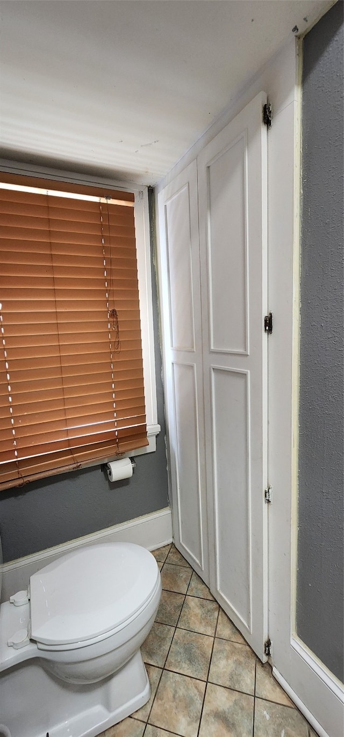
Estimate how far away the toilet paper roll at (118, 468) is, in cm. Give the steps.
Edges: (106, 471), (133, 464)
Actual span ≈ 14.6 cm
Apparent span = √((133 − 106)² + (471 − 464)²) = 28 px
Focal length ≈ 320 px
Distance = focal length × actual span / apparent span = 320 × 14.6 / 28 = 166.9 cm
